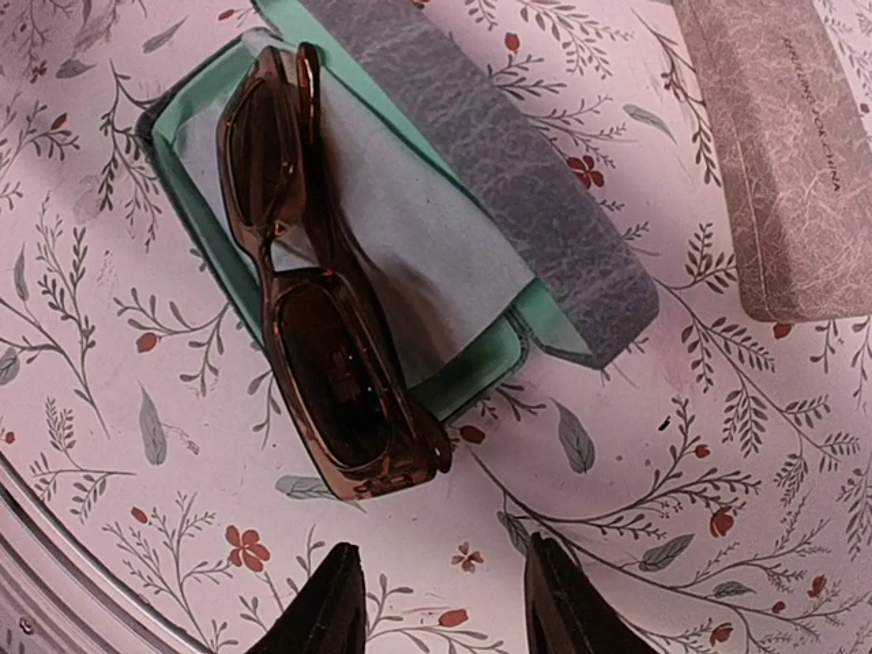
**how far is the brown case seen at 792,146 off the gripper centerline, left or right?**
Right: 12.2 centimeters

**By how much should the gripper move forward to bring its tips level with the brown case seen at 792,146?**
7.3 centimeters

**Quick one: in the hand's frame, is the brown case seen at 792,146 up or down from the tool line, and how far?**
Up: 9.2 centimeters

